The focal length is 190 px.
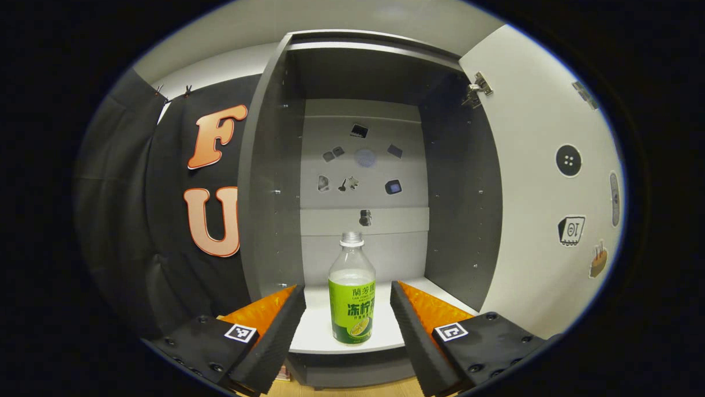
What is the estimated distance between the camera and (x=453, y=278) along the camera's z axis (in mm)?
345

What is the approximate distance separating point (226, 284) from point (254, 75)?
1118mm

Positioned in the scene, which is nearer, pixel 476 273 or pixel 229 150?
pixel 476 273

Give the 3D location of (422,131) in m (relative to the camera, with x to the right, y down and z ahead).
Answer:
(0.217, -0.236, 0.507)

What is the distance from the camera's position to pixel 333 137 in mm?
484

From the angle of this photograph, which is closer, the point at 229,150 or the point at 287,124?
the point at 287,124

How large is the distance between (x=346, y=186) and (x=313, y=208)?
0.106 m

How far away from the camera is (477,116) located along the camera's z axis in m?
0.263

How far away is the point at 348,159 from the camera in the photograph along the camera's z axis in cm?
48.2

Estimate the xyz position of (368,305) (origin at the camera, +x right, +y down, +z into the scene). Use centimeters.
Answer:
(2.2, 15.5, 19.9)

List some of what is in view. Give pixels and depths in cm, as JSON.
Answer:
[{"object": "grey cabinet", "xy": [267, 182], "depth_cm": 22.0}]

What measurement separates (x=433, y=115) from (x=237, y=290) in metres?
0.991

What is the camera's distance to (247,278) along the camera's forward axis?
159 millimetres

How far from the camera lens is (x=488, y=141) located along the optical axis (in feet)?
0.819

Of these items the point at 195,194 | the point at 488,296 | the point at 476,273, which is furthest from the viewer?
the point at 195,194

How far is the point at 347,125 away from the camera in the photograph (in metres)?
0.491

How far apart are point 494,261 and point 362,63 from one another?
52.6cm

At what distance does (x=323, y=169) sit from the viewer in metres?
0.473
